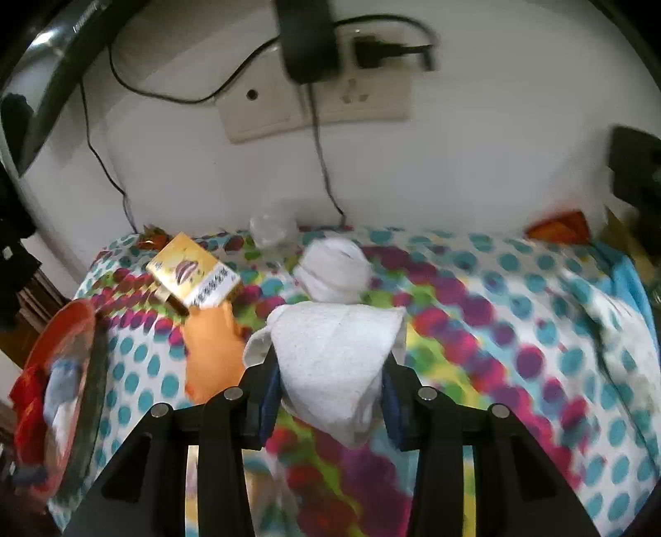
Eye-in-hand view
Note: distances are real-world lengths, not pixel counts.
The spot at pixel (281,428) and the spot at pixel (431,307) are 14.4 cm apart.
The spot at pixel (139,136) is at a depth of 22.6 cm.
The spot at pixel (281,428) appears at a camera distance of 14.5 cm.
